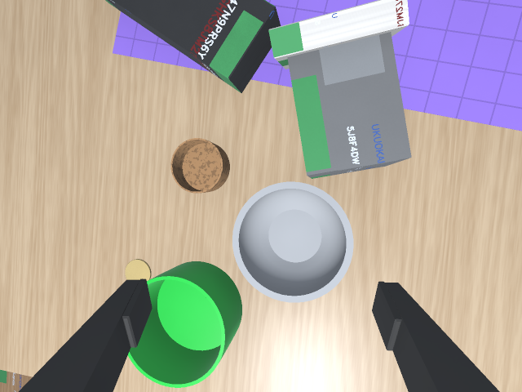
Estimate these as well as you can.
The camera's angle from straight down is 11°.
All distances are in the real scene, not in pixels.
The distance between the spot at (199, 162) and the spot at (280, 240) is 4 in.
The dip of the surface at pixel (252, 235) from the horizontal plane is 53°.
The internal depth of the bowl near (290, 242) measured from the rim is 1 in.
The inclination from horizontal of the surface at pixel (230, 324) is 89°.
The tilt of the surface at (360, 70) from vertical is 90°.
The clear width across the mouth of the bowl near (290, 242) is 3 in.
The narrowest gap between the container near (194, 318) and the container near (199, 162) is 2 in.
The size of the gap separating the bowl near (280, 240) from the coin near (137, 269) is 4 in.
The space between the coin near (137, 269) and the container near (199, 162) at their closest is 3 in.
